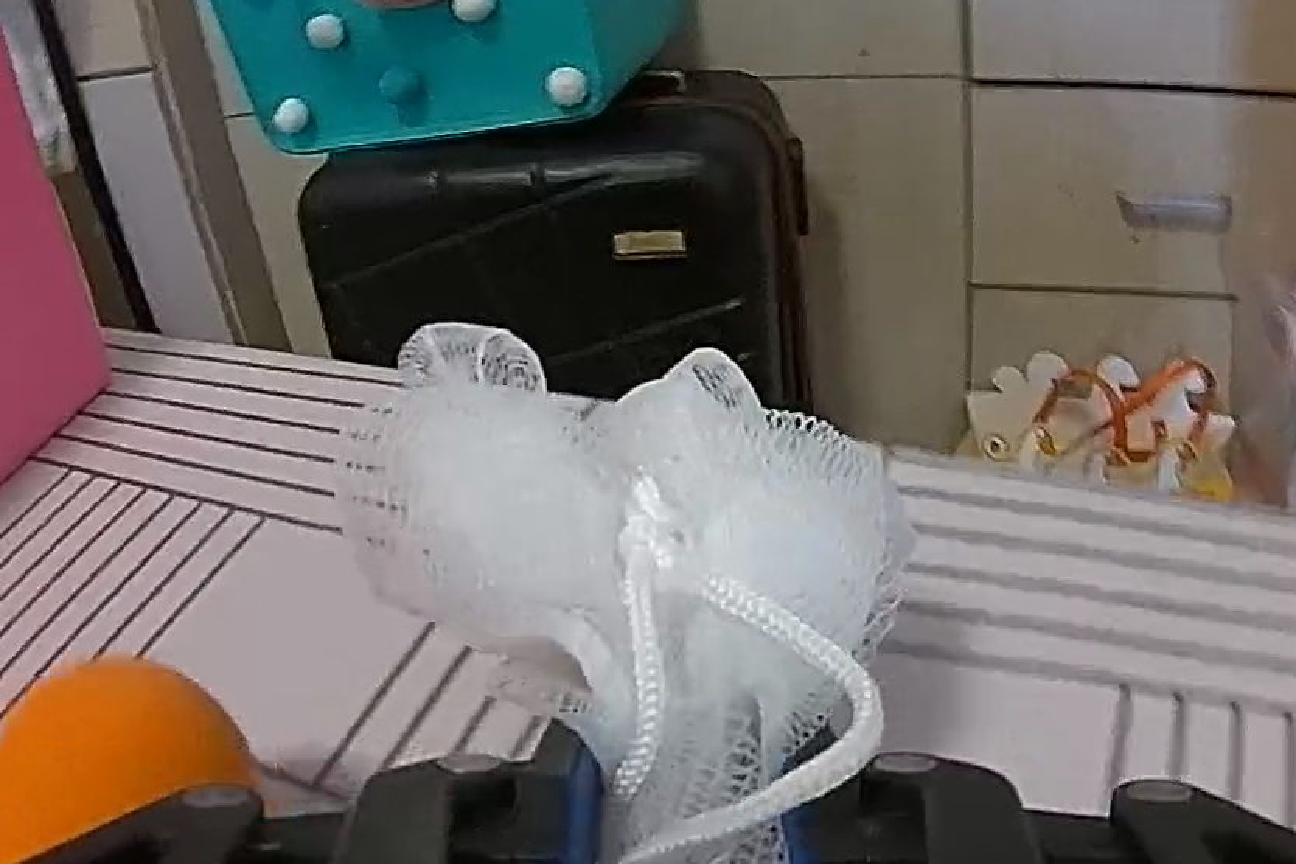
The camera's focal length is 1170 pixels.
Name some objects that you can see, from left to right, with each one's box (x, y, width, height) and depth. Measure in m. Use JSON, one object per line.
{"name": "black suitcase", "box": [298, 71, 513, 341], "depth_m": 0.781}
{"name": "white cabinet", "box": [775, 78, 192, 371], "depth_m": 1.019}
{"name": "white cabinet", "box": [971, 287, 264, 115], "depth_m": 1.007}

